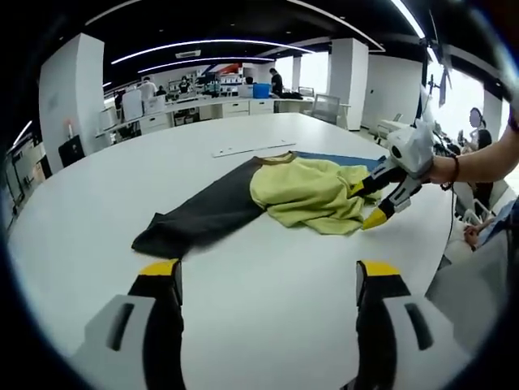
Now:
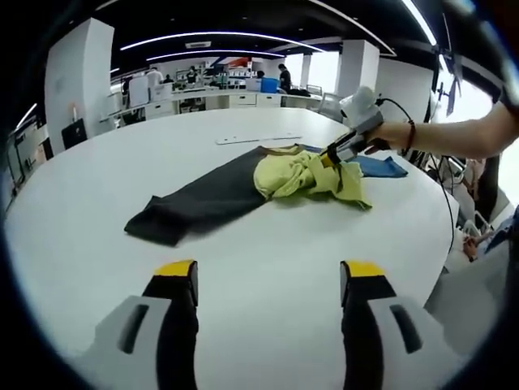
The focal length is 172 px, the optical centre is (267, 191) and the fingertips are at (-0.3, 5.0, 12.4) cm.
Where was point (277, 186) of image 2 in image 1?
[273, 196]
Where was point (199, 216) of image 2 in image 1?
[201, 231]
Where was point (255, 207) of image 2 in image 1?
[253, 218]
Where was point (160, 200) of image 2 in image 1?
[163, 217]
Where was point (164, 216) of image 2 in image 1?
[168, 233]
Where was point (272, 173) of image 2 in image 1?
[268, 183]
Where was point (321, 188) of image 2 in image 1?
[317, 195]
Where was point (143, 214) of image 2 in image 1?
[148, 232]
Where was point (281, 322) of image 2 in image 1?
[285, 326]
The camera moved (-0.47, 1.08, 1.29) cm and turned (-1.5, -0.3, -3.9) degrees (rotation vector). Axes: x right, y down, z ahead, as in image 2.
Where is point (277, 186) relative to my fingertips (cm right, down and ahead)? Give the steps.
In image 1: (273, 196)
Lens distortion: small
With the camera's turn undone = (273, 196) rotated by (1.5, 0.3, 3.9) degrees = (274, 192)
Shift in y = 192 − 186 = 6 px, too small to triangulate
Depth by eye ≈ 29.1 cm
Right of the camera = (x − centre x) × depth ÷ focal length = (277 − 267) × 29.1 ÷ 172 = 1.7 cm
Down from the camera = (y − centre y) × depth ÷ focal length = (186 − 191) × 29.1 ÷ 172 = -0.8 cm
Offset = (right, down, depth) − fingertips = (1.7, -0.8, 29.1) − (-0.3, 5.0, 12.4) = (2.0, -5.8, 16.7) cm
If I closed now, would that point be between the fingertips? no
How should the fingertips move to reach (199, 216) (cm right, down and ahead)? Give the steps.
In image 1: (201, 231)
Lens distortion: small
With the camera's turn undone = (201, 231) rotated by (1.5, 0.3, 3.9) degrees = (200, 222)
Shift in y = 222 − 216 = 6 px, too small to triangulate
Depth by eye ≈ 22.4 cm
Right of the camera ≈ -9.5 cm
Down from the camera ≈ 3.4 cm
Offset = (right, down, depth) − fingertips = (-9.5, 3.4, 22.4) − (-0.3, 5.0, 12.4) = (-9.2, -1.6, 10.0) cm
If I closed now, would that point be between the fingertips? no
